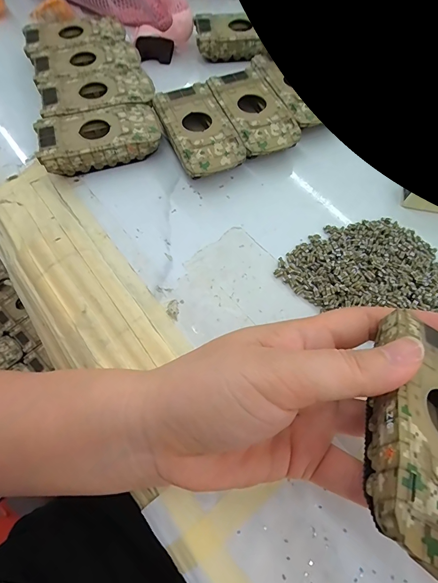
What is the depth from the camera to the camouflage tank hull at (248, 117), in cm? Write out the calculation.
Opposite edges: (235, 72), (279, 151)
Actual size across the view ≈ 7.9 cm
Apparent size = sqrt((279 - 235)^2 + (151 - 72)^2) = 90 px
Focal length ≈ 340 px
Depth = focal length * actual size / apparent size = 340 * 7.9 / 90 = 29.8 cm
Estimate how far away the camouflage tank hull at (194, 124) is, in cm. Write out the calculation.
Opposite edges: (178, 89), (222, 171)
Actual size across the view ≈ 7.9 cm
Apparent size = sqrt((222 - 178)^2 + (171 - 89)^2) = 93 px
Depth = focal length * actual size / apparent size = 340 * 7.9 / 93 = 28.9 cm
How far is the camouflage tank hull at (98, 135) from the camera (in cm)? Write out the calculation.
Opposite edges: (37, 150), (162, 129)
Actual size across the view ≈ 10.6 cm
Apparent size = sqrt((162 - 37)^2 + (150 - 129)^2) = 127 px
Depth = focal length * actual size / apparent size = 340 * 10.6 / 127 = 28.4 cm
